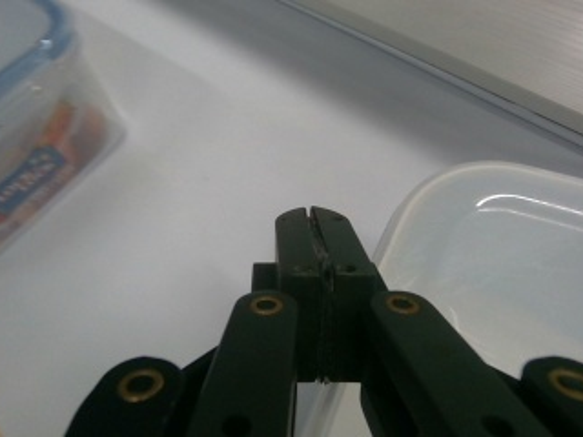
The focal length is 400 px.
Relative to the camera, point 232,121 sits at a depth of 0.206 m.
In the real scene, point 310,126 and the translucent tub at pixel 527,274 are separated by 0.116 m, point to point.
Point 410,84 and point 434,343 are 0.176 m apart.
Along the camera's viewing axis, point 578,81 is 0.184 m out.
